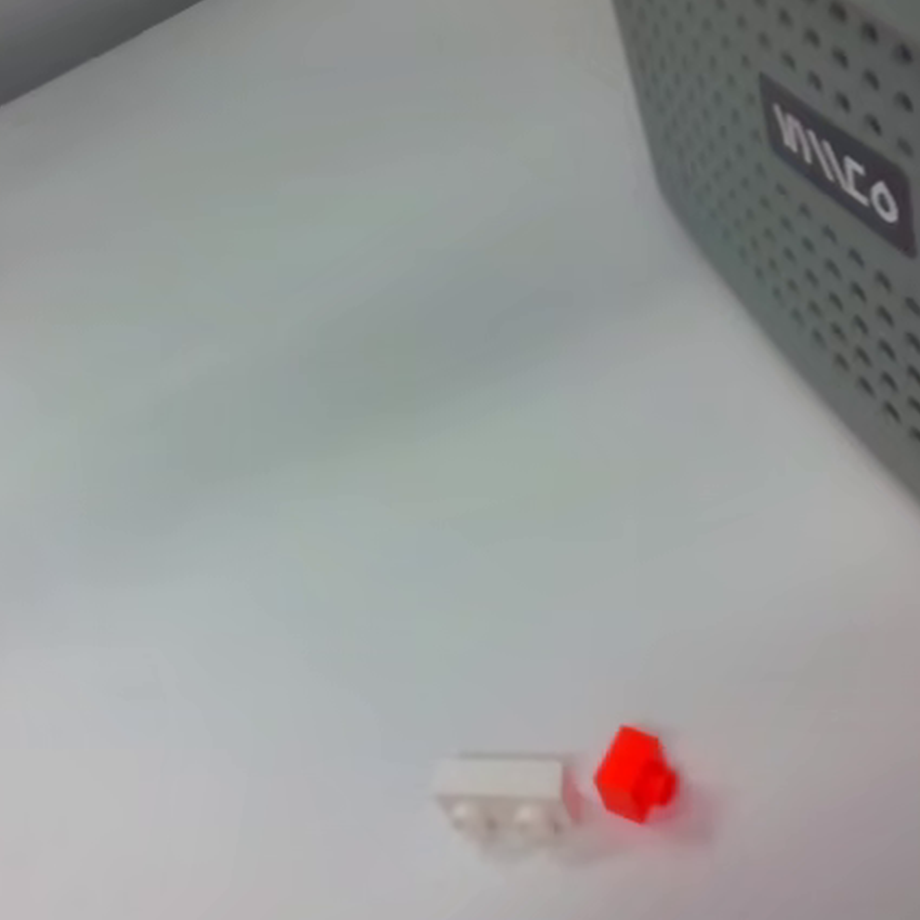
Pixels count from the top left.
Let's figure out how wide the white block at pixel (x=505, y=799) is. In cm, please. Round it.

About 2 centimeters

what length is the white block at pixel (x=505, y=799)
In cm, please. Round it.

About 3 centimeters

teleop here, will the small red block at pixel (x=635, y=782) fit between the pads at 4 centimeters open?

Yes

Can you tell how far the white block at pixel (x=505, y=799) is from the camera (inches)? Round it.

About 12 inches

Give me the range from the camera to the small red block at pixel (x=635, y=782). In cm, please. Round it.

About 30 centimeters

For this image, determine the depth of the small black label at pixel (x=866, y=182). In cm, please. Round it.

About 27 centimeters

